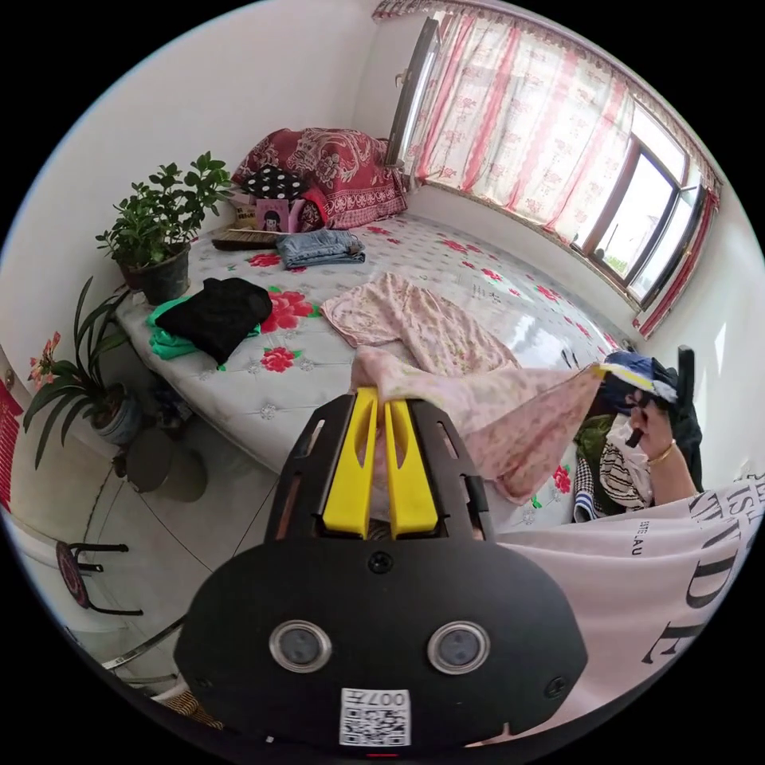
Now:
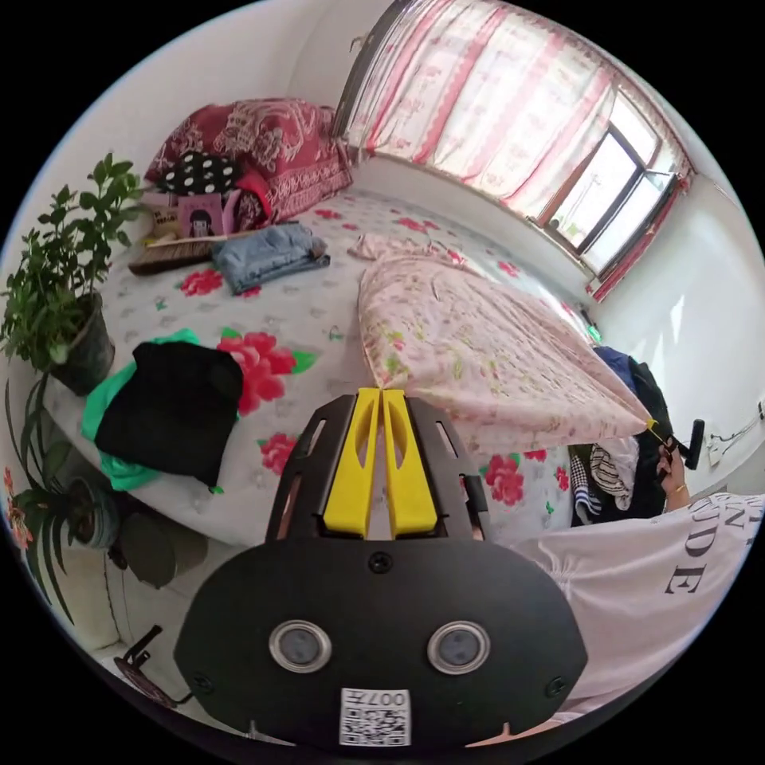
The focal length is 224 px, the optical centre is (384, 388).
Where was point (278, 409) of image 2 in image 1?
[287, 334]
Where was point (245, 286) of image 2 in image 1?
[294, 264]
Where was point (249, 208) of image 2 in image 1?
[310, 215]
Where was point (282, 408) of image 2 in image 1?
[290, 334]
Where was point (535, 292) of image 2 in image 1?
[574, 317]
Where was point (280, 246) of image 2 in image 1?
[327, 242]
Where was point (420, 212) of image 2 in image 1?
[466, 237]
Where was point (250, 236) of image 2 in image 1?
[307, 234]
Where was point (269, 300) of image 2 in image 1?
[309, 276]
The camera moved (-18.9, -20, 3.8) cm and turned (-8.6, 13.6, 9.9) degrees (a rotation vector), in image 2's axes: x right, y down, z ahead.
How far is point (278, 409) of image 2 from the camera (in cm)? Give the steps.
Same point in image 1: (287, 334)
Lens distortion: too large to triangulate
Depth by eye ≈ 40.2 cm
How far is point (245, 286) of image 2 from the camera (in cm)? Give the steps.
Same point in image 1: (294, 264)
Lens distortion: too large to triangulate
Depth by eye ≈ 50.5 cm
